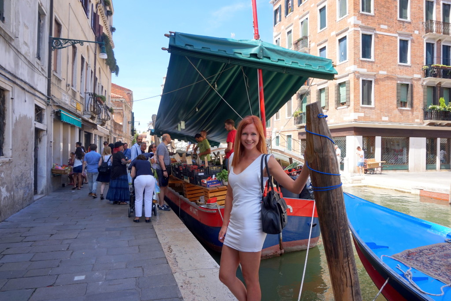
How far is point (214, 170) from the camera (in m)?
6.754
